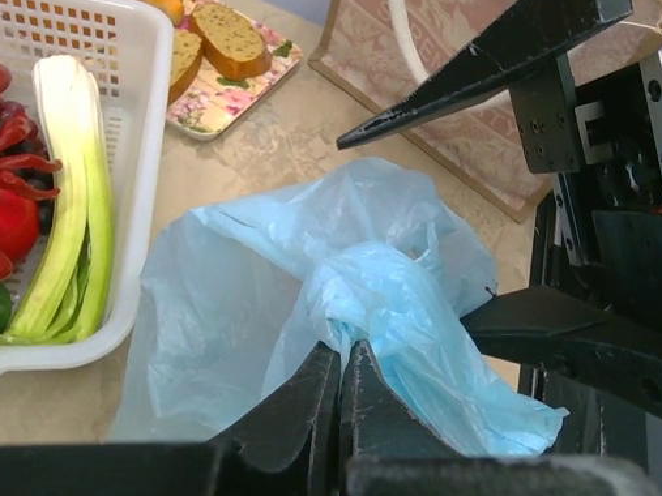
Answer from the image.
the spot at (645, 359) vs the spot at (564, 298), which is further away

the spot at (564, 298)

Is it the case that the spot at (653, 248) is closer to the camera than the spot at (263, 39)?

yes

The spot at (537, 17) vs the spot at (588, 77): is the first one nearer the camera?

yes

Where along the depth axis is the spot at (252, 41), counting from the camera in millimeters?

616 mm

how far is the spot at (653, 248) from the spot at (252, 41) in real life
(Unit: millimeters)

564 mm

